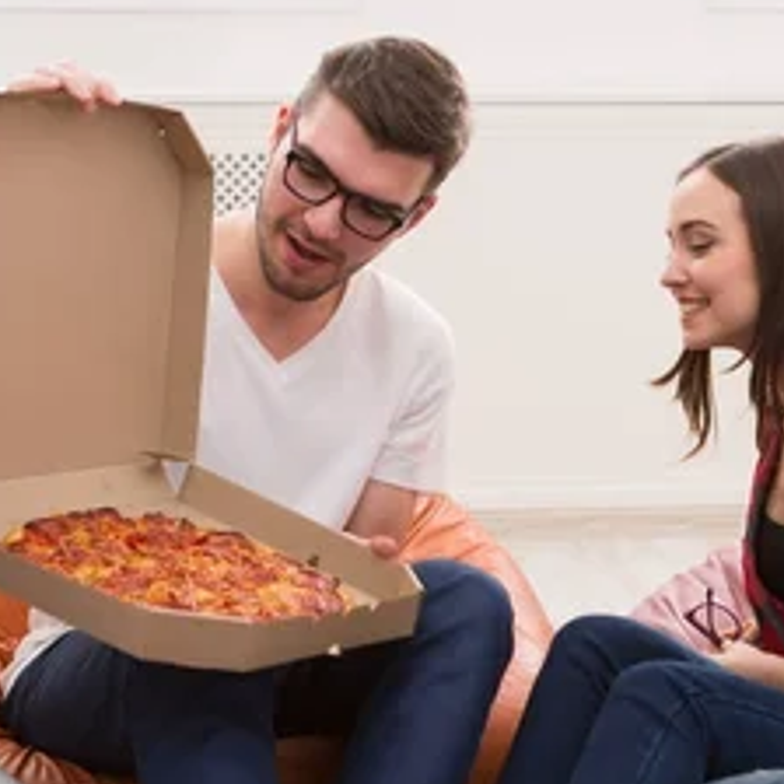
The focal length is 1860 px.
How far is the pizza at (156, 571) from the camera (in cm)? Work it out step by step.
Edge pixels: (10, 534), (349, 606)
Physical size ~ 33.4 cm
Size in the image = sqrt((349 - 10)**2 + (606 - 534)**2) = 347 px
Distance = focal length * physical size / size in the image = 1860 * 33.4 / 347 = 179.0 cm
